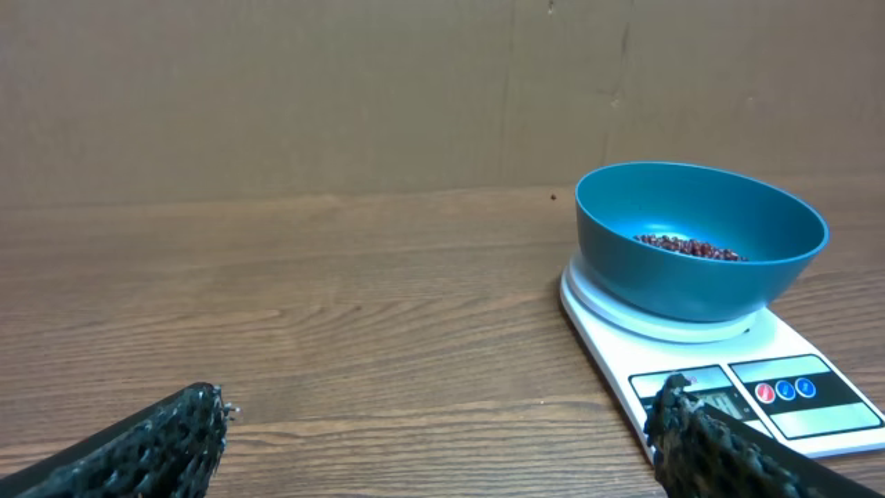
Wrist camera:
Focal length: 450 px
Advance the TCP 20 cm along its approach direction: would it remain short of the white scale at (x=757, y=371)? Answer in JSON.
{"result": false}
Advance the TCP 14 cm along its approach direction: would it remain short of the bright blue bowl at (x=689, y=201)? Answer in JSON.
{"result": true}
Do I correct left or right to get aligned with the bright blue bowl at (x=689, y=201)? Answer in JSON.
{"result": "right"}
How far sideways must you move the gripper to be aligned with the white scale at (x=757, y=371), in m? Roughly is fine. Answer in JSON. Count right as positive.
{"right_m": 0.21}
